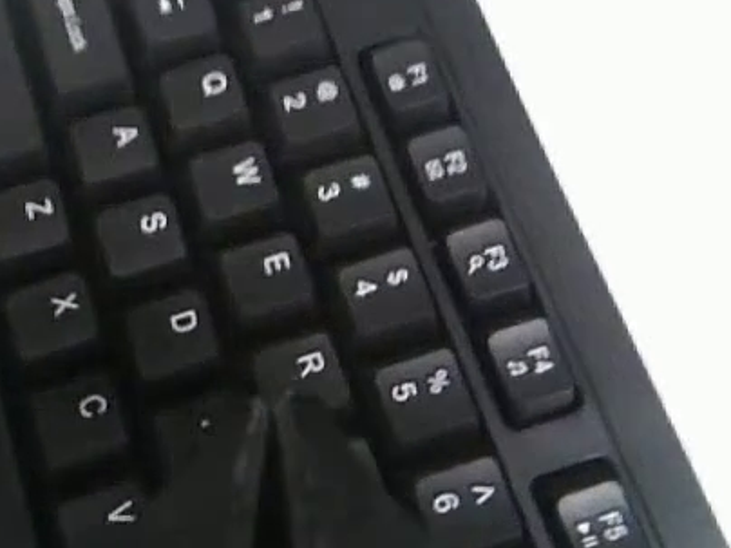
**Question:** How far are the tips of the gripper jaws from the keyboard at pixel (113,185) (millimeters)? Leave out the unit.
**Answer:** 68

